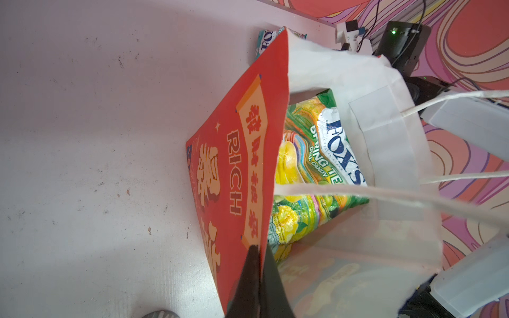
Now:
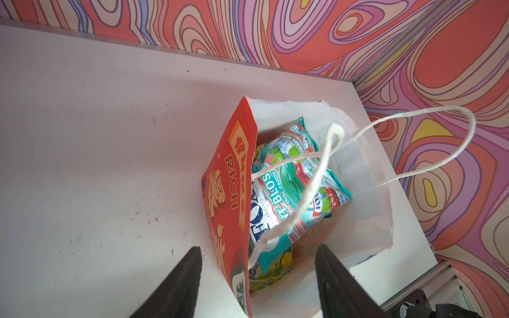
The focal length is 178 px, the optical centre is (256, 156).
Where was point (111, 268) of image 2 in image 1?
[70, 249]
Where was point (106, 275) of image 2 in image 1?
[64, 258]
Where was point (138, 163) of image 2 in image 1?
[99, 118]
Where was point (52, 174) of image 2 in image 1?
out of view
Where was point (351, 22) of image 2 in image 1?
out of view
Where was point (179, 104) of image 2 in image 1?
[155, 40]
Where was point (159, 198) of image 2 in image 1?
[131, 166]
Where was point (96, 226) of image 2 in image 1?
[45, 199]
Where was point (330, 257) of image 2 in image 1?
on the gripper
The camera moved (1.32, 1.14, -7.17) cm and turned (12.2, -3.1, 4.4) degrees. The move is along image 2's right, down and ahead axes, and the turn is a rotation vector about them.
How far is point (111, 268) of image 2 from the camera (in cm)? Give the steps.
In image 1: (70, 249)
Lens distortion: small, but non-square pixels can throw off triangulation
Estimated depth ≈ 28.7 cm
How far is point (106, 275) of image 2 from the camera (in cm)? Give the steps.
In image 1: (64, 258)
Lens distortion: small, but non-square pixels can throw off triangulation
Estimated depth ≈ 28.1 cm
